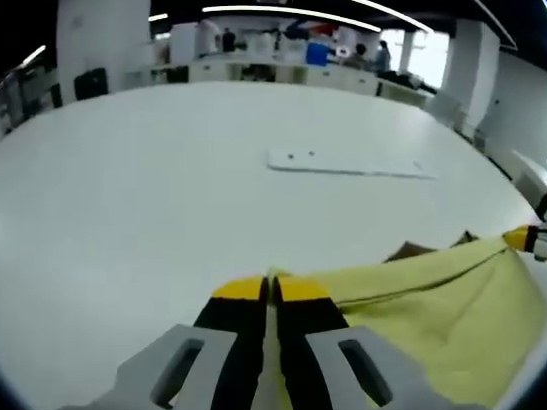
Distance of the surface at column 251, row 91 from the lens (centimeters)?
roughly 57.3 cm

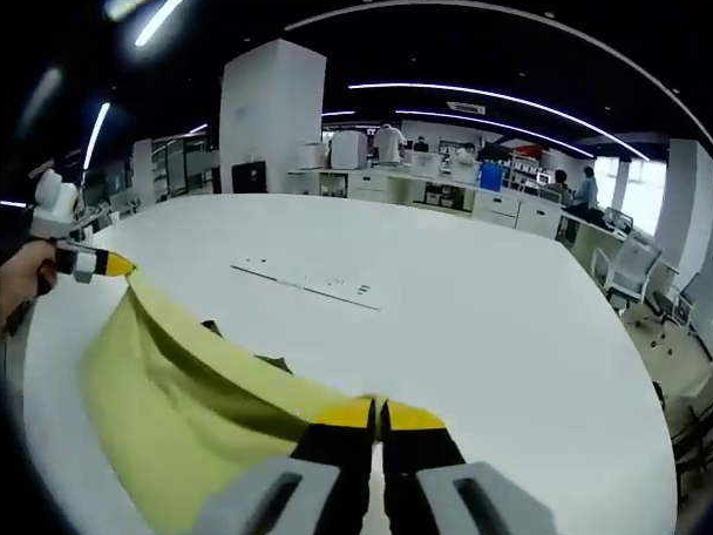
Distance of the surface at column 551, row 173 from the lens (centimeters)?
roughly 367.2 cm

